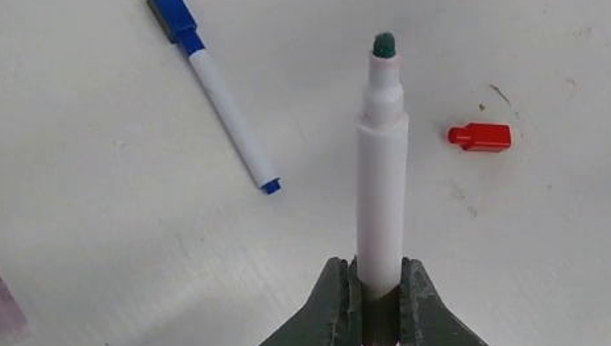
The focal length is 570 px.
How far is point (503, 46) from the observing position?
0.326 meters

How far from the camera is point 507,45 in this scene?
32.7 cm

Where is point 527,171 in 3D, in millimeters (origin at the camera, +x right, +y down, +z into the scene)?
(125, -1, 310)

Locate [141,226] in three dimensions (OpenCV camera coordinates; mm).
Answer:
(-67, 23, 250)

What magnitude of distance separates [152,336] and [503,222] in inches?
7.18

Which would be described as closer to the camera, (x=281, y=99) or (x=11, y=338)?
(x=11, y=338)

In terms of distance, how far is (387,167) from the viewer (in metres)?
0.099

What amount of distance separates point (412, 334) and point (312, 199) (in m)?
0.183

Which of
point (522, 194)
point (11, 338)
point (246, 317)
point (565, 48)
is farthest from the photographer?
point (565, 48)

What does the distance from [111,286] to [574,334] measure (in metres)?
0.235

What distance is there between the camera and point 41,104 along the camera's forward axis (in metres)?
0.251

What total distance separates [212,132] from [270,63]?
0.045 metres

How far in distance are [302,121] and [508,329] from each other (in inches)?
5.93

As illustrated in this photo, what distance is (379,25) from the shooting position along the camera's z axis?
0.305 m

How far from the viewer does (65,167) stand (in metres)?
0.248

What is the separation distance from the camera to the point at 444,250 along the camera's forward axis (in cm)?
28.5

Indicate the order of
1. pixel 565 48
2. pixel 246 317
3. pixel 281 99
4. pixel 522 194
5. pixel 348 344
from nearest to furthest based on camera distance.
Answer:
pixel 348 344 → pixel 246 317 → pixel 281 99 → pixel 522 194 → pixel 565 48

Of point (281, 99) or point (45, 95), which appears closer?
point (45, 95)

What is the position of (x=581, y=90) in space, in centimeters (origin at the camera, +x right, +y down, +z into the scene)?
(17.0, -5.2, 33.5)

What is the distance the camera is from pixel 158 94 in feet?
0.870

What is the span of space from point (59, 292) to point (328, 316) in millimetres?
169

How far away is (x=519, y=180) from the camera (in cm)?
30.7

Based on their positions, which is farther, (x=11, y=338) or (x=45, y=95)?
(x=45, y=95)
